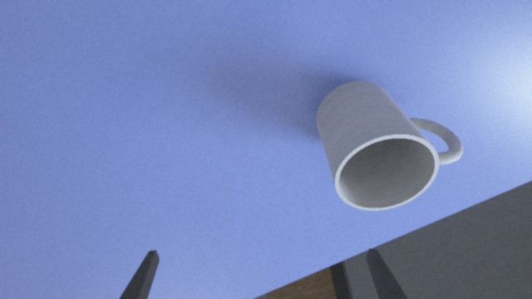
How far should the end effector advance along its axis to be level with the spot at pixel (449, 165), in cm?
18.3 cm

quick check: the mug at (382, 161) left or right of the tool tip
right

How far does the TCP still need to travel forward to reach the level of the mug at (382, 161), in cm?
14.2 cm

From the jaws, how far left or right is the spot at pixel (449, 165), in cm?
right: 21.9 cm

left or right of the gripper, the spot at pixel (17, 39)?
left

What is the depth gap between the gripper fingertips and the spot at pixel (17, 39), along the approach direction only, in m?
0.186 m

